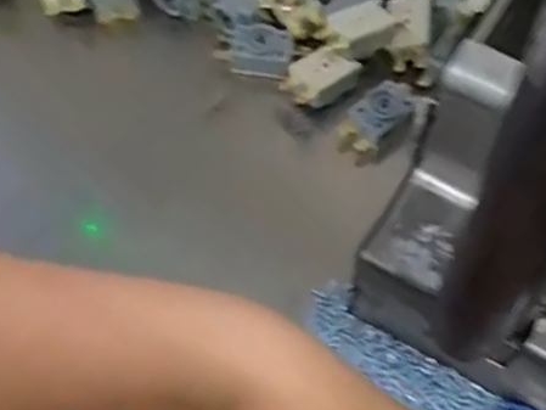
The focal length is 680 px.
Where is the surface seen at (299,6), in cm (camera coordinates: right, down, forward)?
(2.0, -12.8, 45.5)

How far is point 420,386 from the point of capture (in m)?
0.34

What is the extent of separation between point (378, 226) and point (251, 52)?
0.629 feet

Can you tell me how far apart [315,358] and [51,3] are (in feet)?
1.14

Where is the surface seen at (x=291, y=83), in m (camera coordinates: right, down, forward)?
(0.014, -0.075, 0.432)

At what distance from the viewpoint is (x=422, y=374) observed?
34.2cm

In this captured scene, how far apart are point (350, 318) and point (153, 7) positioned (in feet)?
0.87

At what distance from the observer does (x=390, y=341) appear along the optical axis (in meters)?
0.36

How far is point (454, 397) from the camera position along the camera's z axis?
1.099 feet

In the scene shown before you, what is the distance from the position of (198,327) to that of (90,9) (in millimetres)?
329

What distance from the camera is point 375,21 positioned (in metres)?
0.43

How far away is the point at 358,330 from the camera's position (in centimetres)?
36.1

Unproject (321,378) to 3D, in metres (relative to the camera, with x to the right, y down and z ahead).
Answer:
(0.017, 0.059, 0.224)

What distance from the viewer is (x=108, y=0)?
0.48 meters

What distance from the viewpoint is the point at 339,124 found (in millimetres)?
433

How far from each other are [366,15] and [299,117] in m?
0.08

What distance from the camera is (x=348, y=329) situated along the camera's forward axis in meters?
0.36
